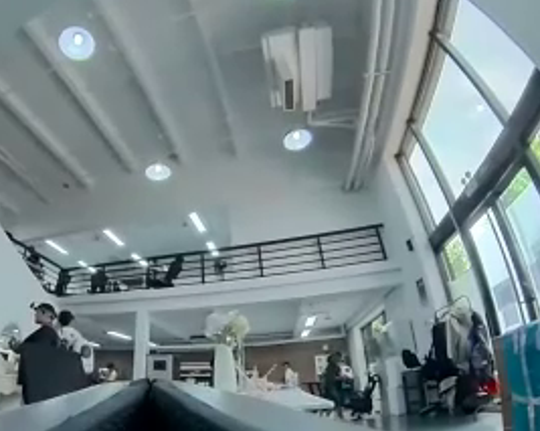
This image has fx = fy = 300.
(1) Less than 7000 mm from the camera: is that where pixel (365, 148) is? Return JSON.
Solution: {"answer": true}
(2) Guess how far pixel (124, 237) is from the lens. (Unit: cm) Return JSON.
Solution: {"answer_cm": 678.2}
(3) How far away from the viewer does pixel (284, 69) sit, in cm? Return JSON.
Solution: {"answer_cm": 446.4}
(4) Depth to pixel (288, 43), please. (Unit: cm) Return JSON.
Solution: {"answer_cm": 429.9}
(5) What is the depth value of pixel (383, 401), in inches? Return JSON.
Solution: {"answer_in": 208.3}
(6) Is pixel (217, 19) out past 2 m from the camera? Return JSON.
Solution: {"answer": true}
